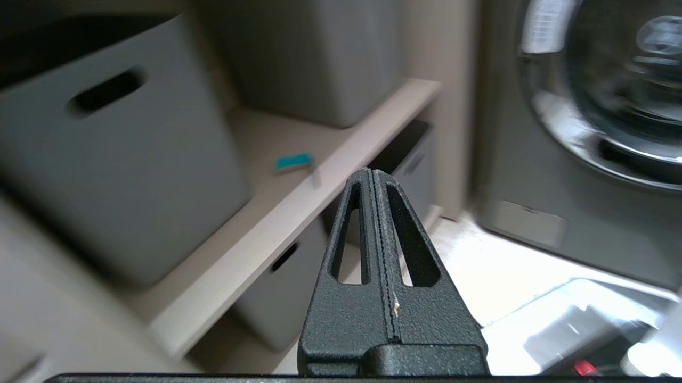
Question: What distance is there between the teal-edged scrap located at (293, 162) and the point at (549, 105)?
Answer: 0.495 m

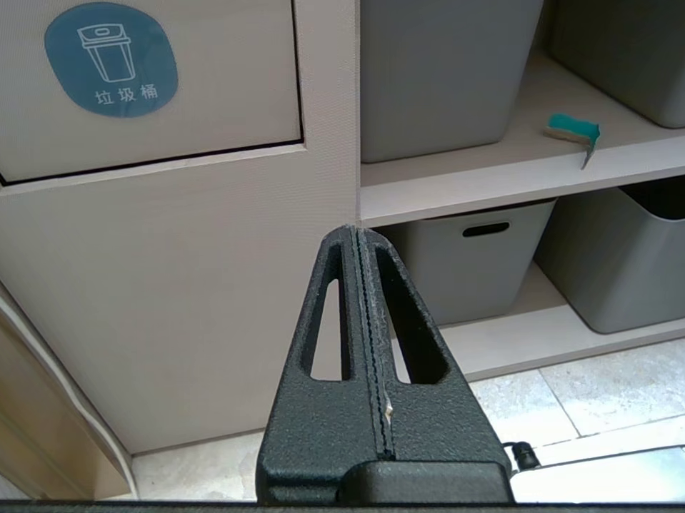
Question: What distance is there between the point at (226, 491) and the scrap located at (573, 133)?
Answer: 0.764 m

